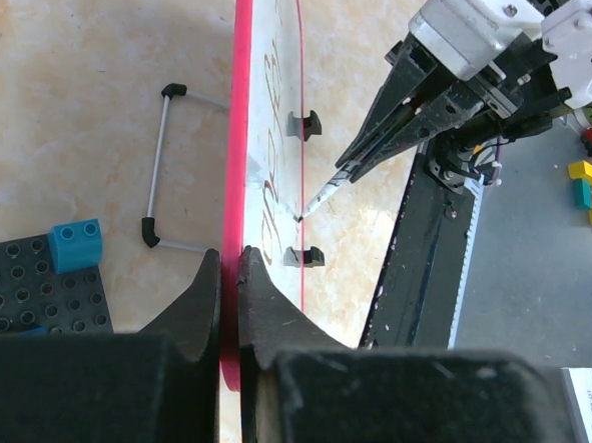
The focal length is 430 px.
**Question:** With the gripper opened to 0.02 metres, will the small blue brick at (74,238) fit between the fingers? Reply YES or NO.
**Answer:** NO.

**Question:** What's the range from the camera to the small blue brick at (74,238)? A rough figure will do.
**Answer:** 0.30 metres.

